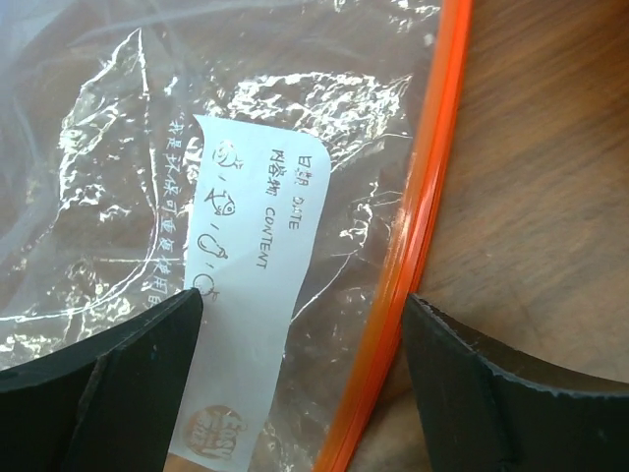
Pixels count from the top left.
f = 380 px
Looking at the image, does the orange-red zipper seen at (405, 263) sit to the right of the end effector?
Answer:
yep
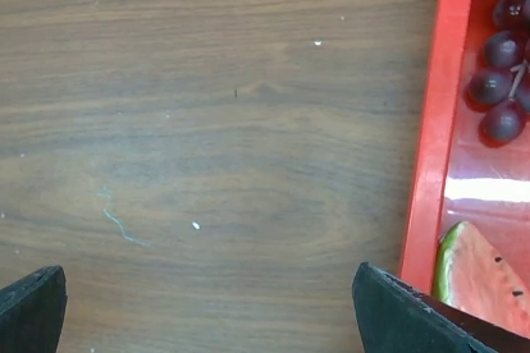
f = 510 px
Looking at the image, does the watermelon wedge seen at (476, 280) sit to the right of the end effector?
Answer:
yep
